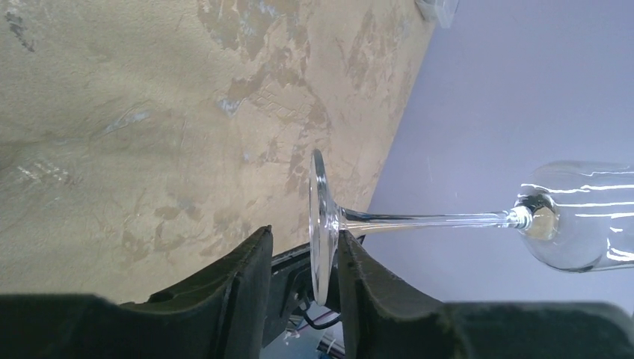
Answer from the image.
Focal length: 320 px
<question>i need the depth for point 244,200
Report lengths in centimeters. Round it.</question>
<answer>27 centimeters</answer>
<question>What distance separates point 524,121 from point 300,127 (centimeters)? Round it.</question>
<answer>60 centimeters</answer>
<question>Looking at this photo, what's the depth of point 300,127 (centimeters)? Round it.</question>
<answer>31 centimeters</answer>
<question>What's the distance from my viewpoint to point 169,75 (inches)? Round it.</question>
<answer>6 inches</answer>
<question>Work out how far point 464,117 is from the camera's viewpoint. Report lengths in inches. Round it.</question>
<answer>29 inches</answer>
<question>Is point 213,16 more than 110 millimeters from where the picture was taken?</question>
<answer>yes</answer>
